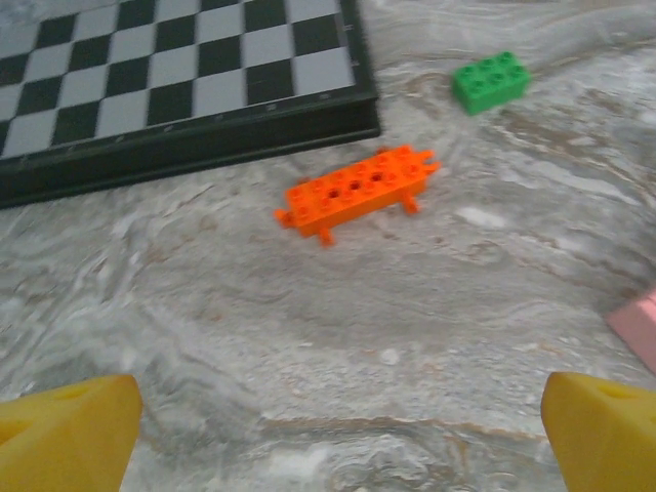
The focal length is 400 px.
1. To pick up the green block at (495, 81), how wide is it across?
~36mm.
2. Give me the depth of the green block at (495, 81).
~296mm.
